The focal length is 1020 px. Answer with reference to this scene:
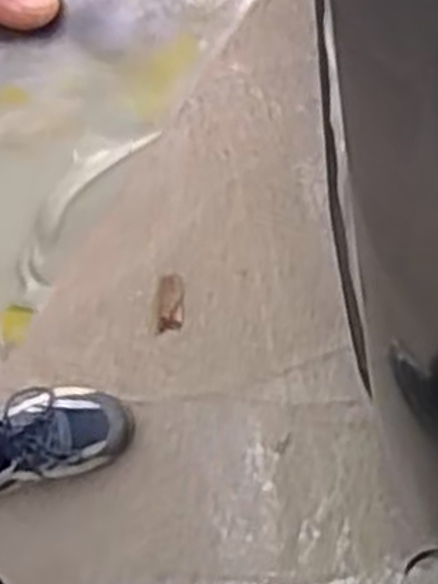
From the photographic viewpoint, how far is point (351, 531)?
1258mm

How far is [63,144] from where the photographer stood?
1.238 ft

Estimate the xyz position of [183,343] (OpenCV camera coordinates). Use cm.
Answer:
(-4.6, 6.6, 133.0)

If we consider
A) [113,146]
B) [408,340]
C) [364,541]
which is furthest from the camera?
[364,541]

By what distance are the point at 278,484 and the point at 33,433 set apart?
30.9 centimetres

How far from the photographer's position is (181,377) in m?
1.319

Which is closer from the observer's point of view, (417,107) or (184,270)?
(417,107)

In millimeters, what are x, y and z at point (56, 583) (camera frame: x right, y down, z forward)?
(-196, 352, 1257)

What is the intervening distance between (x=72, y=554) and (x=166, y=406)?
21.2 cm

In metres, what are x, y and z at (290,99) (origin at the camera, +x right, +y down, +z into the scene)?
(0.099, -0.266, 1.398)

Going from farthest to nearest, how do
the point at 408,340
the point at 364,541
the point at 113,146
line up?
1. the point at 364,541
2. the point at 408,340
3. the point at 113,146

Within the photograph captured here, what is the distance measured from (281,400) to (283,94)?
1.388ft

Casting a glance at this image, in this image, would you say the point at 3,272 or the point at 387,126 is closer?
the point at 3,272

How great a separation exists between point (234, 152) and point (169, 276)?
193mm

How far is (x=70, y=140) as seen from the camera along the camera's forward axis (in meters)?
0.376

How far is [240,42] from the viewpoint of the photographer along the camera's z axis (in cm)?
140.7

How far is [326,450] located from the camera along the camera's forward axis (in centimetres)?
128.3

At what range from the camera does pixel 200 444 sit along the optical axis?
1304 millimetres

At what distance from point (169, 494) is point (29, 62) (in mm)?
966

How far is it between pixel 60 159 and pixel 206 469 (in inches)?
37.71

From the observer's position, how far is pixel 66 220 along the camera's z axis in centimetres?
37.3

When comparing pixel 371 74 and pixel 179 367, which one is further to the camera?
pixel 179 367

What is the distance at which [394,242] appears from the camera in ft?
2.979
